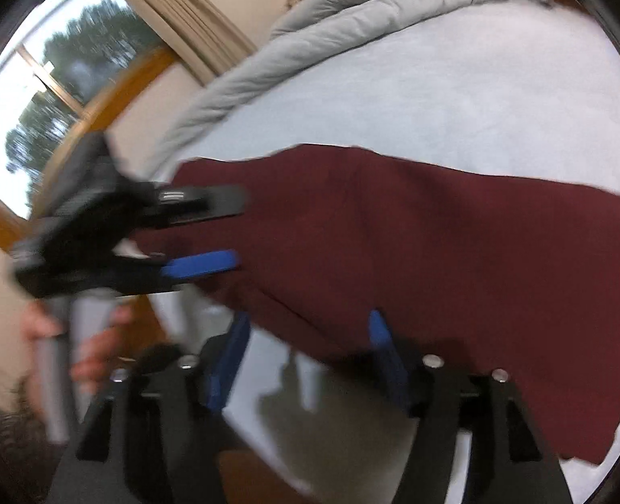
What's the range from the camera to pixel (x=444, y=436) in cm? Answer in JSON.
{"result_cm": 4.2}
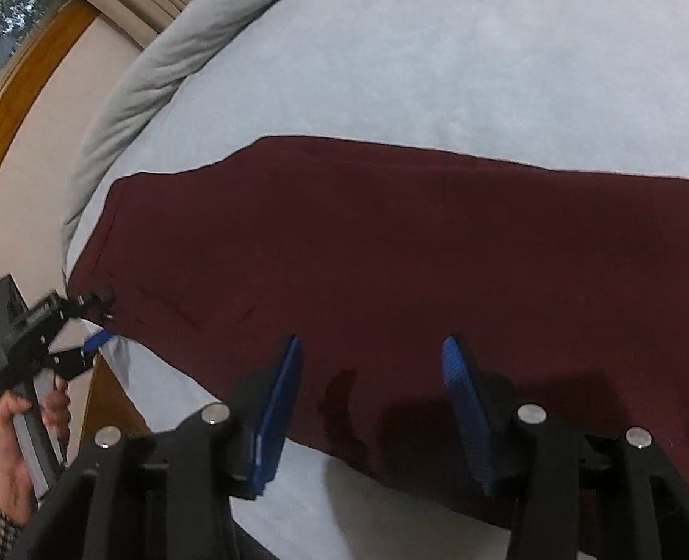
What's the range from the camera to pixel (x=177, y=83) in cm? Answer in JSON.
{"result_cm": 59.1}
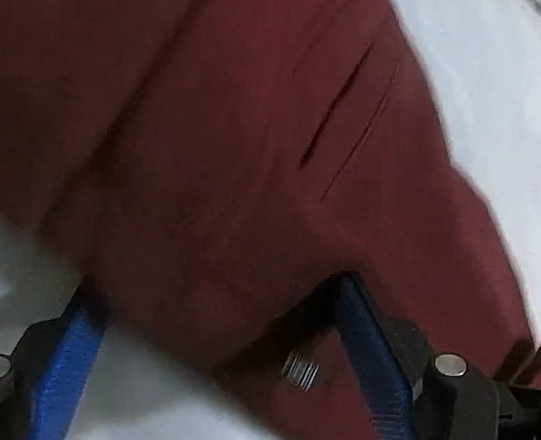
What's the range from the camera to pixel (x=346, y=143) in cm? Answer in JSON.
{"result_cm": 14.5}
